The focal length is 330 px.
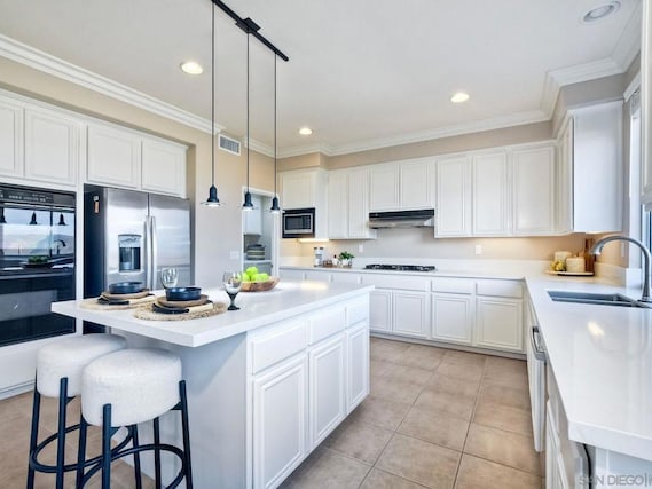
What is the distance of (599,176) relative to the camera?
2.86 m

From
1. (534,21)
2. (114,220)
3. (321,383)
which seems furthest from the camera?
(114,220)

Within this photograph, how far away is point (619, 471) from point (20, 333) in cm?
355

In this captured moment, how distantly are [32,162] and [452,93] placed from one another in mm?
3771

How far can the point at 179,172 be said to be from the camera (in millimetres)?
3863

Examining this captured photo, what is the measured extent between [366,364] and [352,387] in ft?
0.85

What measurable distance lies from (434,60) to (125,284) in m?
2.78

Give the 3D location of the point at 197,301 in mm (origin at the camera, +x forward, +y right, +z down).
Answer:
(1551, -612, 273)

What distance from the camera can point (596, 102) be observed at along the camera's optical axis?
9.41 ft

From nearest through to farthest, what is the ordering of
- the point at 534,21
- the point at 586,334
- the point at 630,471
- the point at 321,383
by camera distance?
the point at 630,471
the point at 586,334
the point at 321,383
the point at 534,21

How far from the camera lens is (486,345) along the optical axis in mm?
3722

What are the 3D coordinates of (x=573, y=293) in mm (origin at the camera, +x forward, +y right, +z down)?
(2401, 1716, 344)

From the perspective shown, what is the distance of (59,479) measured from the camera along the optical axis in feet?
4.08

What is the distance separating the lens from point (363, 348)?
2469mm

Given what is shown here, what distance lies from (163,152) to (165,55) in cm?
130

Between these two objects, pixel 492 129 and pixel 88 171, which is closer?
pixel 88 171

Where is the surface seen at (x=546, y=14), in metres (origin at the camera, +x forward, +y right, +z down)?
(2.22, 1.42, -1.49)

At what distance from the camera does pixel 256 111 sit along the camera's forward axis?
3.73m

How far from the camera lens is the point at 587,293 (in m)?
2.35

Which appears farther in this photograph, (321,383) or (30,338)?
(30,338)

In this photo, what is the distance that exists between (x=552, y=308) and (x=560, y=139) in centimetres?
258

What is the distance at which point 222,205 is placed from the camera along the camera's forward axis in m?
4.18

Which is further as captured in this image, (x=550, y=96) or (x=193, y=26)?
(x=550, y=96)
